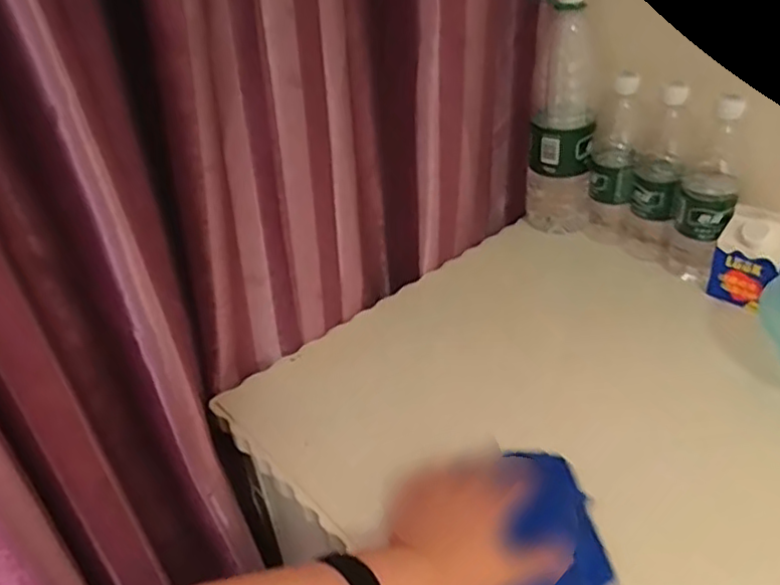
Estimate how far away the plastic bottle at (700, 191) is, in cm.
77.9
